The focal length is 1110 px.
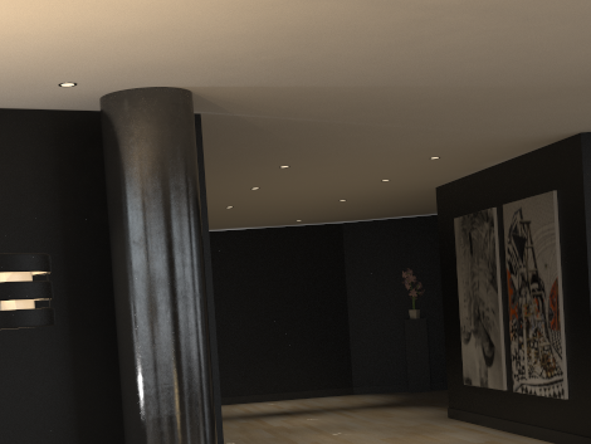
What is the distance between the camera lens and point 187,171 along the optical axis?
6.51 m

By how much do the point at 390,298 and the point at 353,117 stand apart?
388 inches

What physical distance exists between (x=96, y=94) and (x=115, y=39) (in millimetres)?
1243

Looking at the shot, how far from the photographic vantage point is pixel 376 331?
58.0ft

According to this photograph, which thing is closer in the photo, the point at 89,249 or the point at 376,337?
the point at 89,249

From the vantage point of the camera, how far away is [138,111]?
6.42 meters

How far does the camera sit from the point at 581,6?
5.57 meters

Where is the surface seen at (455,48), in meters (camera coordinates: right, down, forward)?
(0.84, -0.91, 6.19)

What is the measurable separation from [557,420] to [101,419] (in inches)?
204

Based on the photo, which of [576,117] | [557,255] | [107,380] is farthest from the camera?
[557,255]

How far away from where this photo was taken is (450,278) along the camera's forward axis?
13.1 m

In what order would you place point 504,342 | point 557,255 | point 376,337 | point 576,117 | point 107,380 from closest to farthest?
point 107,380 → point 576,117 → point 557,255 → point 504,342 → point 376,337

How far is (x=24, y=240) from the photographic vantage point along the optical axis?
659 centimetres

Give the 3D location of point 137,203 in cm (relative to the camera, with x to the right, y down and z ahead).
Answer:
(-90, -11, 638)

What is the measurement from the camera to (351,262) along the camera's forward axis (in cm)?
1779

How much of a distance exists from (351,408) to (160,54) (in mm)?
10348

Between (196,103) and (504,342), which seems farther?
(504,342)

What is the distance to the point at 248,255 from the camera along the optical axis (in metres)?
17.5

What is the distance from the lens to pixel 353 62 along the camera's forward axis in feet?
20.6

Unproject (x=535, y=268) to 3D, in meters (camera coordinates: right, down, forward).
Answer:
(2.23, 0.45, 10.72)

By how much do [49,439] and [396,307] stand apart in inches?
455

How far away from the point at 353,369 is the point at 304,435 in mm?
5426

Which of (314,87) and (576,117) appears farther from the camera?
(576,117)
